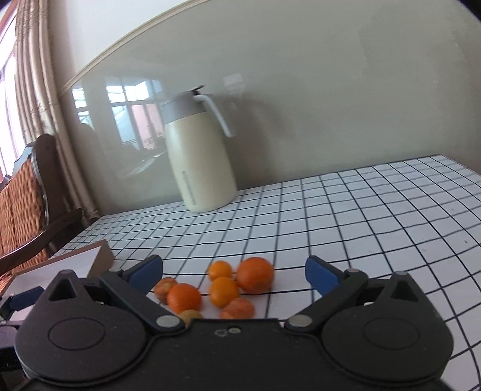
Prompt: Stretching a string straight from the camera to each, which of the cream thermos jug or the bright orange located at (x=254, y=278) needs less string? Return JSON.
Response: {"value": "the bright orange"}

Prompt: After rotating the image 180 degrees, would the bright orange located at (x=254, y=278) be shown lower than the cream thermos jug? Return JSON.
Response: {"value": "no"}

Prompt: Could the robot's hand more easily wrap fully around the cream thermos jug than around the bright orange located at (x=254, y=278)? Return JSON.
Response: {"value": "no"}

